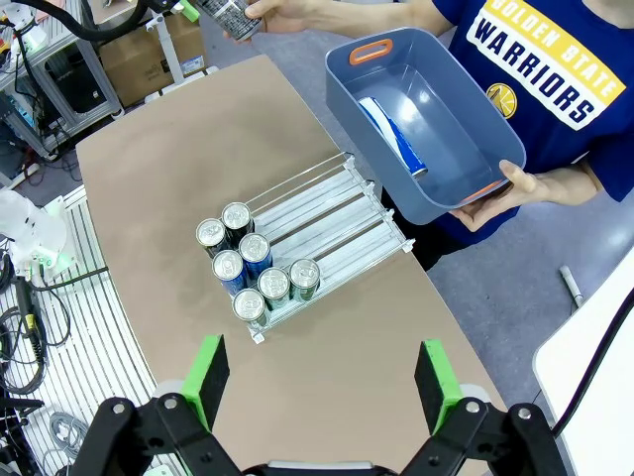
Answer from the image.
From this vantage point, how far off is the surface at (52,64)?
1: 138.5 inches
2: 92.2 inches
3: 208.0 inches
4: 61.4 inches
4
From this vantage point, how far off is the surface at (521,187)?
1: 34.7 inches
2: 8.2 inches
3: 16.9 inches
3
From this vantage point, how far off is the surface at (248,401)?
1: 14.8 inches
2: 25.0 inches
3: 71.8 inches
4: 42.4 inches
2
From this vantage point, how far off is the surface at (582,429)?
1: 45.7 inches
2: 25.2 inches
2
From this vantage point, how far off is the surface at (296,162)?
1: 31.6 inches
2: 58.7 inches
1
